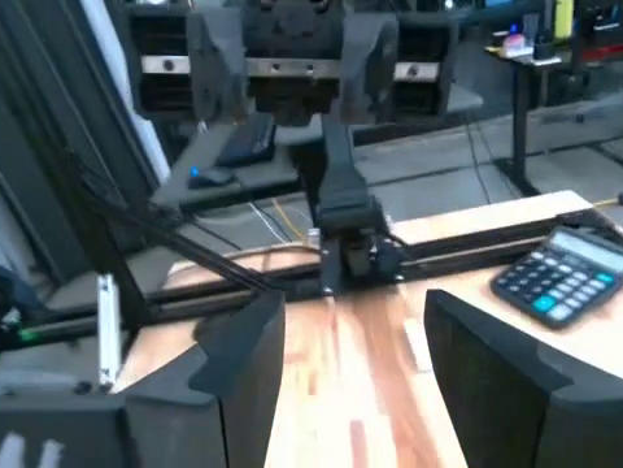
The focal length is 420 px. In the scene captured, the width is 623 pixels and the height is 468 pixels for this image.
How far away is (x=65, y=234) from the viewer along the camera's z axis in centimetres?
267.6

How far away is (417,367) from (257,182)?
0.591m

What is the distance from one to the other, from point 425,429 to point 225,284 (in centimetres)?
39.1

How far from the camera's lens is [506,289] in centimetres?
55.3

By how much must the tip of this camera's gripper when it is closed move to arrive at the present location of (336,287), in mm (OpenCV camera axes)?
(25, 62, 520)

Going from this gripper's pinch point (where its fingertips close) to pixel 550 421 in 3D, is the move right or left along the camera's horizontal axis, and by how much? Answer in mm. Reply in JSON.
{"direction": "right", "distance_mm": 20}

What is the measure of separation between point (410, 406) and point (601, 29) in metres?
2.061

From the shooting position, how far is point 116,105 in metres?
2.980

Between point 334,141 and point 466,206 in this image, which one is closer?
point 334,141

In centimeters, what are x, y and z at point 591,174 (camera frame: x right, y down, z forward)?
(167.4, -35.3, 245.7)

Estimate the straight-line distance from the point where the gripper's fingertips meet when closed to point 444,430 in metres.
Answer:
0.378

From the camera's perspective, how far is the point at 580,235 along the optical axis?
22.36 inches

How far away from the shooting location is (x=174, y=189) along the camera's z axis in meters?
1.010

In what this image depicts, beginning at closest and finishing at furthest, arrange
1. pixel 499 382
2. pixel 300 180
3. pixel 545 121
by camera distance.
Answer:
pixel 499 382
pixel 300 180
pixel 545 121

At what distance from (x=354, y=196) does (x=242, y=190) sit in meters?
0.438

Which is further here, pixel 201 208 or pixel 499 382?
pixel 201 208

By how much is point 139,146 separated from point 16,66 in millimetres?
2852

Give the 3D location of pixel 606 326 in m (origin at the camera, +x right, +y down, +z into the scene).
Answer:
(0.346, 0.109, 0.481)

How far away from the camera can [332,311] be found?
612 mm

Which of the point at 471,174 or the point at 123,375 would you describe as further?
the point at 471,174

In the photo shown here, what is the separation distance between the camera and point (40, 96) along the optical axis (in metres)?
0.514

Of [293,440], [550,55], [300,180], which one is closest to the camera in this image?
[293,440]

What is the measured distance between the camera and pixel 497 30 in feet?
10.086

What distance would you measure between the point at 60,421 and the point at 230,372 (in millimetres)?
30

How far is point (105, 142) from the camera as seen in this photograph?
2877 mm

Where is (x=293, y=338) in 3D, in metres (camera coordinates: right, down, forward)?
(-0.024, 0.144, 0.581)

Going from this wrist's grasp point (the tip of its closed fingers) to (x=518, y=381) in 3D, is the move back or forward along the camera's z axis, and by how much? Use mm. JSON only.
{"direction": "back", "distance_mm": 45}
